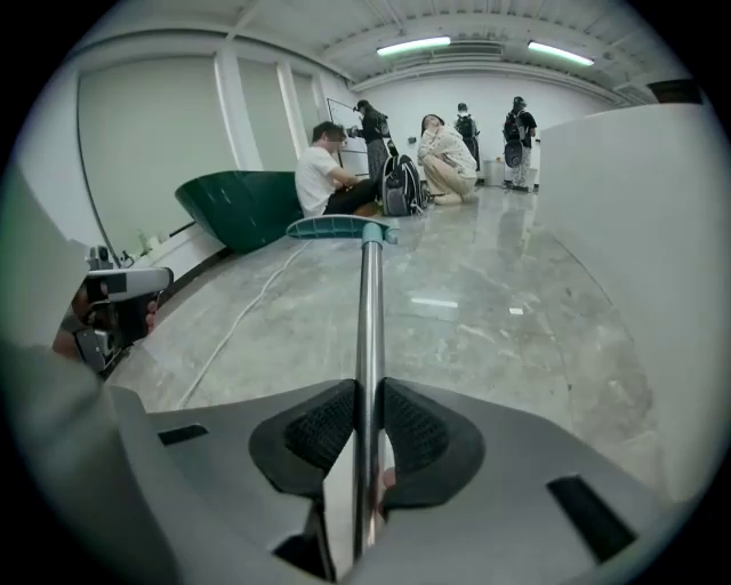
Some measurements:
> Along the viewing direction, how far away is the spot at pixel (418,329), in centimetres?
Maybe 37.3 centimetres.
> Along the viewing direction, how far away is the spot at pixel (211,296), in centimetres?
Maybe 77.2 centimetres.
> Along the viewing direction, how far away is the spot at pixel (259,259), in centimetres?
Maybe 105.1 centimetres.
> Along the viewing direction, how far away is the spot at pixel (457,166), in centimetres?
Maybe 111.6 centimetres.
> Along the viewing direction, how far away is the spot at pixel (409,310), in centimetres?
Maybe 42.5 centimetres.
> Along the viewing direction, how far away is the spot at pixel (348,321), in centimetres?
Maybe 43.3 centimetres.
